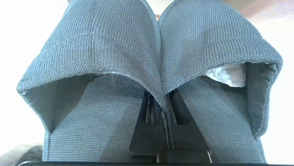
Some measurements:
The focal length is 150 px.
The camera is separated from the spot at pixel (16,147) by 523 millimeters.
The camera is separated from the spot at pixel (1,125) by 521 millimeters.
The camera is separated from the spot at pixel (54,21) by 477 millimeters.
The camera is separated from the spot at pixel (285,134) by 469 millimeters.
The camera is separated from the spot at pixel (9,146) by 526 millimeters.
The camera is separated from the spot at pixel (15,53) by 495 millimeters.
